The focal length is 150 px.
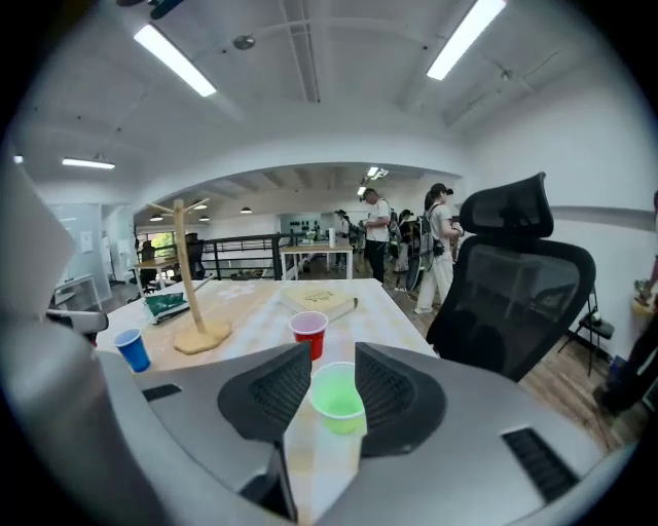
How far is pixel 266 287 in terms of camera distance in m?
0.697

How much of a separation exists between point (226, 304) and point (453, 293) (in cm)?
89.4

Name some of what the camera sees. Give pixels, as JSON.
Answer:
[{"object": "green cup", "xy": [335, 396]}]

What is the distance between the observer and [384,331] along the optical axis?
35.2 cm

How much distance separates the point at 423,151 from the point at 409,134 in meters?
0.410

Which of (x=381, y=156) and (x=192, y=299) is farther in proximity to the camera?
(x=381, y=156)

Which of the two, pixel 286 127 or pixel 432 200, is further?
pixel 286 127

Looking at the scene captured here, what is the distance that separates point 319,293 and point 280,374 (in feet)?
1.387

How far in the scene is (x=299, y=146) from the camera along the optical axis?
2.320 meters

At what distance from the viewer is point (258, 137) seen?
2.247m

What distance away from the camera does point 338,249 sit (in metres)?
2.449

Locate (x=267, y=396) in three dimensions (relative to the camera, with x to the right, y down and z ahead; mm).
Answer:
(-31, 64, 60)

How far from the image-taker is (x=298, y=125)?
220.7 cm

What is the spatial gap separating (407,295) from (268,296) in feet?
7.962

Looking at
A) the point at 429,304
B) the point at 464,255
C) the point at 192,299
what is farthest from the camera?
the point at 429,304

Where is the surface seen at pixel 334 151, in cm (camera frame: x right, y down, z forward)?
(5.0, -200.0, 234.1)

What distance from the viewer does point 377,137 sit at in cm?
223.7

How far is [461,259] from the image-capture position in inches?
21.11
